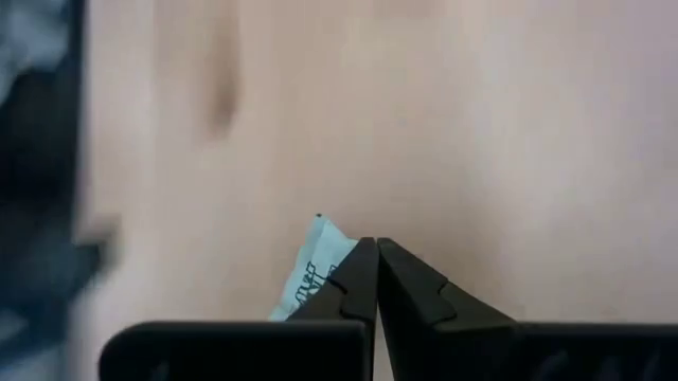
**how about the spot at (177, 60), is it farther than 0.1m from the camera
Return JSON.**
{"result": true}

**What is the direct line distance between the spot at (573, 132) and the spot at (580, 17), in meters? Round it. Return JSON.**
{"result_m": 0.04}

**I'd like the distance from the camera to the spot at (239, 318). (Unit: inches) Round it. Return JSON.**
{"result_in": 5}

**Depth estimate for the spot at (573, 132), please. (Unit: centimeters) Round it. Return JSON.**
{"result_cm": 11}

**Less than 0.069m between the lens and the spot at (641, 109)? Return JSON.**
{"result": false}

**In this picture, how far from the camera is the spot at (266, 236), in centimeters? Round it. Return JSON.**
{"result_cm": 14}

